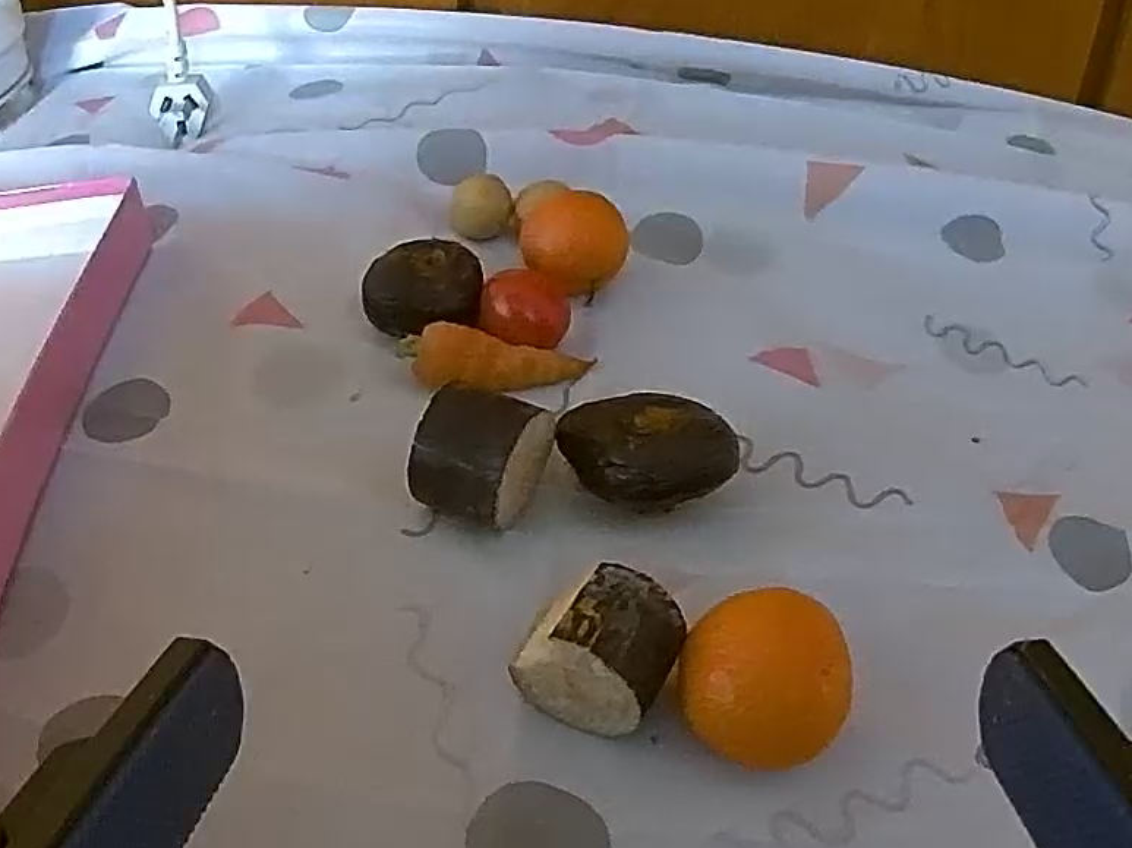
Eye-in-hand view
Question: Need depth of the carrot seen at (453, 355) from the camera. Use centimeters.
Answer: Maybe 28cm.

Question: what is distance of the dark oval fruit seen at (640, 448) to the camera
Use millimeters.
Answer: It's about 238mm away.

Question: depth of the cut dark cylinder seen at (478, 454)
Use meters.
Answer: Around 0.22m.

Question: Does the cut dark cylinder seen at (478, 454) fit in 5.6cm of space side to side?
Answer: Yes.

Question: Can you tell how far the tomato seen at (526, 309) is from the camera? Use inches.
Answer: It's 12in away.

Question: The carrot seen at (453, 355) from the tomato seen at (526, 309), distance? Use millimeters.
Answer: Best guess: 32mm.

